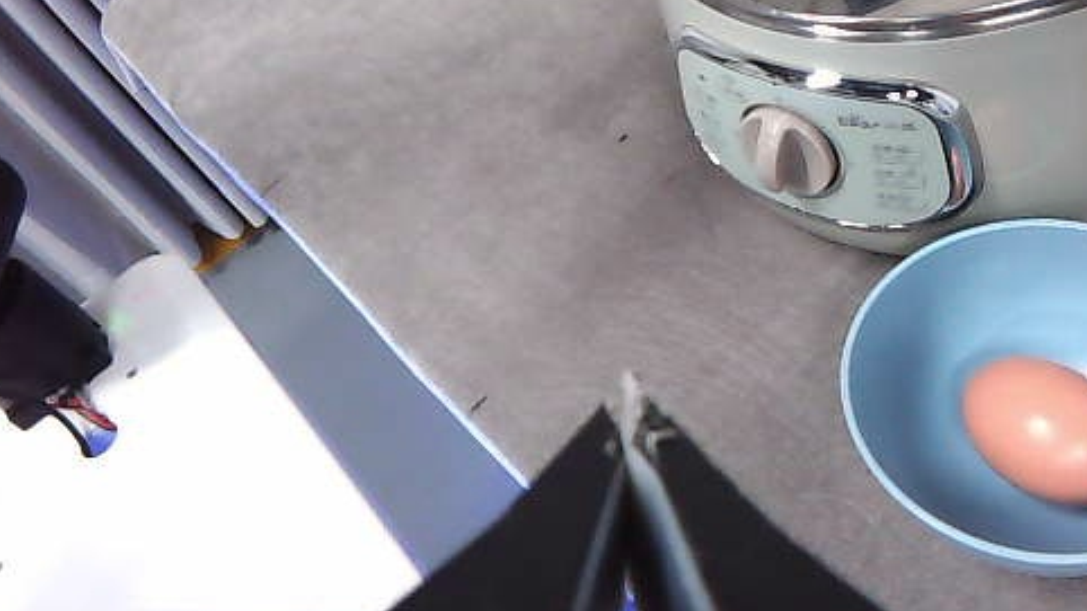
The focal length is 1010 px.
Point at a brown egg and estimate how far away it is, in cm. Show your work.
Location: (1047, 429)
Opposite edges: (1018, 485), (1083, 377)
Size in pixels = √((1083 - 1018)² + (485 - 377)²) = 126 px
Physical size ≈ 4.2 cm
Distance = focal length × physical size / size in pixels = 1010 × 4.2 / 126 = 33.7 cm
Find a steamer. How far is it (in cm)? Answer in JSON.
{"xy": [840, 55], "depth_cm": 32.7}
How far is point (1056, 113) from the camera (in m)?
0.328
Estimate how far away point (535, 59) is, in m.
0.582
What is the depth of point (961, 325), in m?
0.372
